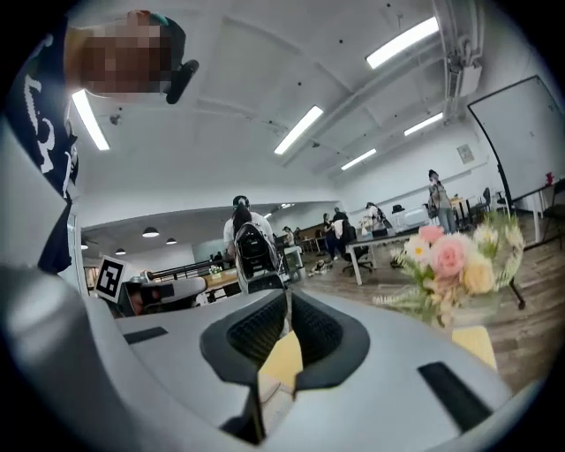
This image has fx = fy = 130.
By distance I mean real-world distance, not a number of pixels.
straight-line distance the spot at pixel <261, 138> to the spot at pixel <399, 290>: 14.3 feet
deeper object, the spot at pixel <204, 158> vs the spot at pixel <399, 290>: the spot at pixel <204, 158>
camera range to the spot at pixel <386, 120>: 9.3 feet
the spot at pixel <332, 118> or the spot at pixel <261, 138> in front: the spot at pixel <332, 118>
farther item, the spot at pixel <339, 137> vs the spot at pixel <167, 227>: the spot at pixel <167, 227>
